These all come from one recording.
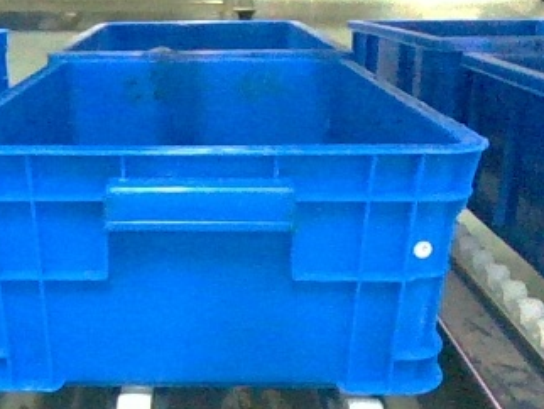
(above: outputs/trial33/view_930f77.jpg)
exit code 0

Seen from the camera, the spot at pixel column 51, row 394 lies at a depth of 438mm.
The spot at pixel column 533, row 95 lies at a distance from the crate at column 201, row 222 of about 418mm.
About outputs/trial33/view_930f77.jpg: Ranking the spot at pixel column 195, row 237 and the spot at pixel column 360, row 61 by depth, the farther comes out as the spot at pixel column 360, row 61.
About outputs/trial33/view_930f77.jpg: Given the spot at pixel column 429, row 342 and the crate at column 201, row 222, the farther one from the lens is the spot at pixel column 429, row 342.
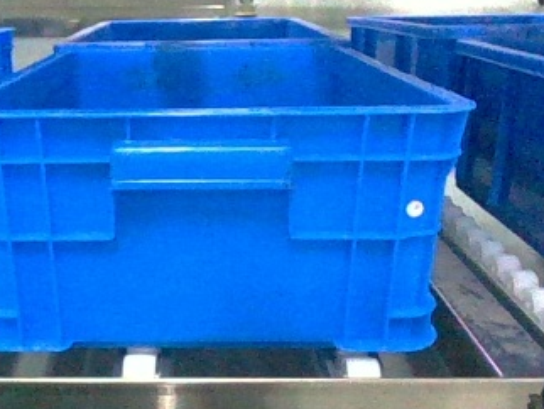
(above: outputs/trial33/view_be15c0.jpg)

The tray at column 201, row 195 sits 404mm from the camera.
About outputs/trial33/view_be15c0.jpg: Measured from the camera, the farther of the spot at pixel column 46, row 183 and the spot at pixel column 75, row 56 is the spot at pixel column 75, row 56.
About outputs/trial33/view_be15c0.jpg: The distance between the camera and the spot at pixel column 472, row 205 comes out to 816mm.
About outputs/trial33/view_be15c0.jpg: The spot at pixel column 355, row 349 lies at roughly 443mm from the camera.
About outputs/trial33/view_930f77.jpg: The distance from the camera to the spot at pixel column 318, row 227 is 387mm.
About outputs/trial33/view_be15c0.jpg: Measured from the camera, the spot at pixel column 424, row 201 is 422mm away.
